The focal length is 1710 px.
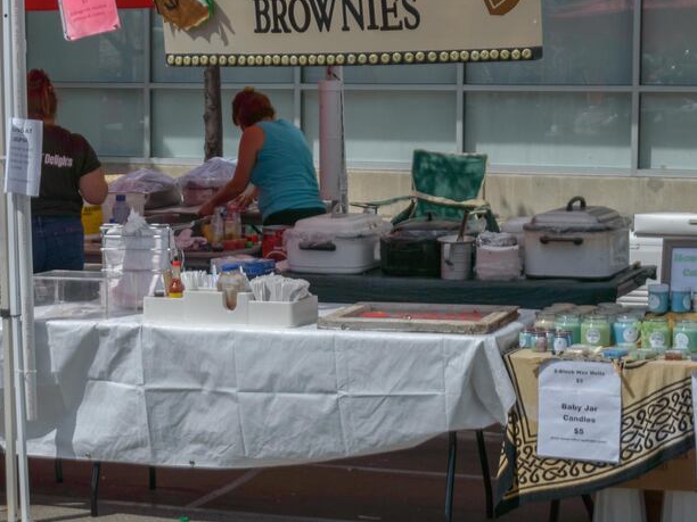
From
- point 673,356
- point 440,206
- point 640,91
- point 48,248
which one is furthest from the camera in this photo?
point 640,91

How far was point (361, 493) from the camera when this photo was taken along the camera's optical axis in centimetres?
767

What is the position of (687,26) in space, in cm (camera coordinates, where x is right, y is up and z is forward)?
(277, 194, 1440)

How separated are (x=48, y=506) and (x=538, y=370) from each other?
233 centimetres

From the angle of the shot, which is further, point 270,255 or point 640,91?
point 640,91

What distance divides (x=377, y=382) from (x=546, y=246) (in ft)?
4.98

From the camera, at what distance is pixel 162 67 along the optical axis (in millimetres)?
15916

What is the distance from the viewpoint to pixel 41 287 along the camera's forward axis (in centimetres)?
724

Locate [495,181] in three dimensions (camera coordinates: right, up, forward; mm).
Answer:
(1235, 678, 14641)

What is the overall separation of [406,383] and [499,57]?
4.21 ft

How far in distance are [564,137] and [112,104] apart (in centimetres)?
432

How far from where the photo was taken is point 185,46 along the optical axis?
22.2ft

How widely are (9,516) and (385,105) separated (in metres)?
8.80

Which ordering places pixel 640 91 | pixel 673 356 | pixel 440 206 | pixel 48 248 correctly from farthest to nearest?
pixel 640 91 → pixel 440 206 → pixel 48 248 → pixel 673 356

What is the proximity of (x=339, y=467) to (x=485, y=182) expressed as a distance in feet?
22.6

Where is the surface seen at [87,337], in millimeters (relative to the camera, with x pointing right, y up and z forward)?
(-1063, -313, 6915)

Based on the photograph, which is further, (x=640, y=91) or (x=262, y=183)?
(x=640, y=91)

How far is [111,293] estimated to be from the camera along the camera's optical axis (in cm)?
711

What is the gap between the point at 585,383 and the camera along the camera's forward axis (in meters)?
6.29

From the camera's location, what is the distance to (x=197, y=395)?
6.83 metres

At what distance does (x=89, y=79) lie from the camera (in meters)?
16.2

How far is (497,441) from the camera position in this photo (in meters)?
8.71

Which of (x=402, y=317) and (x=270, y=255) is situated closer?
(x=402, y=317)
